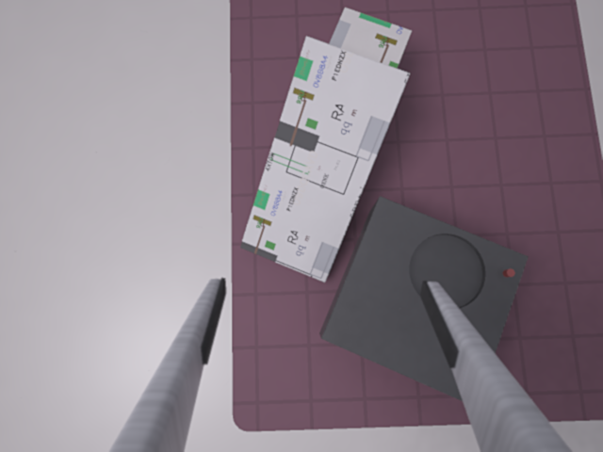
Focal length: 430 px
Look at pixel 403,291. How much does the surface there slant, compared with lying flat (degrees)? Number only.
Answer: 0
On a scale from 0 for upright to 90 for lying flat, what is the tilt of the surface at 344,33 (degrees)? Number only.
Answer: 90
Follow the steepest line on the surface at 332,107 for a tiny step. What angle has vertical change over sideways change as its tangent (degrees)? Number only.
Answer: 30
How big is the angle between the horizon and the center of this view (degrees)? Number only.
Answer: 80
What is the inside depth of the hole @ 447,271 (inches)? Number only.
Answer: 0.2
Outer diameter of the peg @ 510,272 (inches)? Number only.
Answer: 0.2
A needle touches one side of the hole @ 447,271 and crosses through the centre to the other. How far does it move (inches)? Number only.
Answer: 2.0
